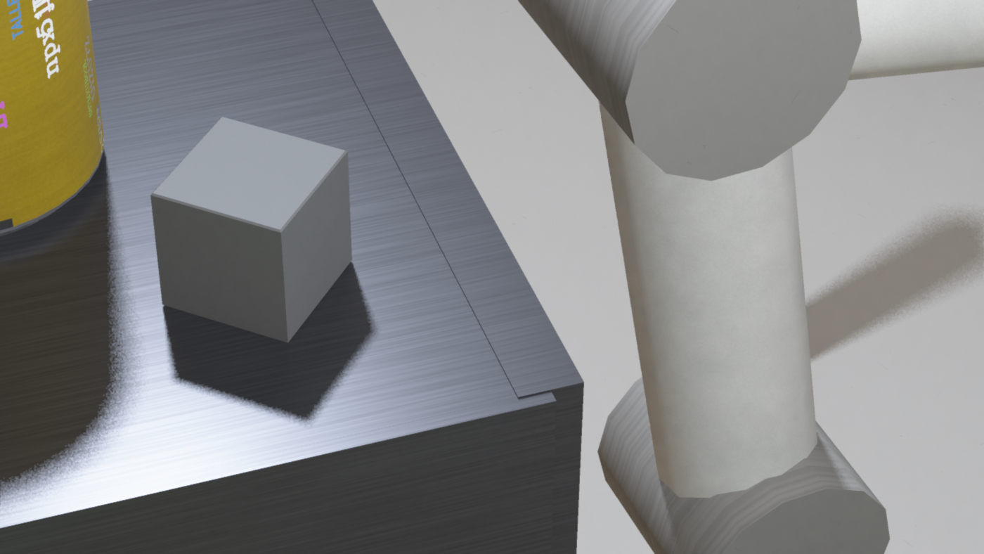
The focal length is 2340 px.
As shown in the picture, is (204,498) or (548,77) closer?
(204,498)

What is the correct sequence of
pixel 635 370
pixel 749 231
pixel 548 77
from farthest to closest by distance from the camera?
1. pixel 548 77
2. pixel 635 370
3. pixel 749 231

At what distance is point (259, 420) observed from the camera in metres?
0.531

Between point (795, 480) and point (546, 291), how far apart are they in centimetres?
142.3

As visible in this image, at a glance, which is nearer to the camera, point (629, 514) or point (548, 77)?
point (629, 514)

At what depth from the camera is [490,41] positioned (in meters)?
2.675

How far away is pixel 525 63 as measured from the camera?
104.01 inches

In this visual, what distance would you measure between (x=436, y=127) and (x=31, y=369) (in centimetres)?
13.3

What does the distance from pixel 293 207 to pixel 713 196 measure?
0.298m

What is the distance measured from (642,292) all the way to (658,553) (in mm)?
146

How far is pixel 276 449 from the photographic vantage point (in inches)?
20.62

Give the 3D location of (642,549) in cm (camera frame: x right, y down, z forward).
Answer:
(13.3, 24.0, 206.0)

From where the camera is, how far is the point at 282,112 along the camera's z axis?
2.046 ft

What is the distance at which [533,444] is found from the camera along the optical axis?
0.543m

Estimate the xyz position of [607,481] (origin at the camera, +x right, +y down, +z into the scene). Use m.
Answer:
(0.049, 0.087, 0.994)

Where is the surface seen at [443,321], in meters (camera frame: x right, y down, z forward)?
(-0.012, 0.011, 0.558)

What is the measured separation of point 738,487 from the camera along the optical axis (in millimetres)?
913

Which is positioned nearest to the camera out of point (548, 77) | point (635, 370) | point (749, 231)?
point (749, 231)

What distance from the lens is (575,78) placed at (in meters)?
2.620

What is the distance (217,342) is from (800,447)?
1.351 feet

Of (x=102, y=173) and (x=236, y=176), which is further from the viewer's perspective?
(x=102, y=173)

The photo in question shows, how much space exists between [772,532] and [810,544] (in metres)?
0.023

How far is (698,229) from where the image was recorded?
820 mm
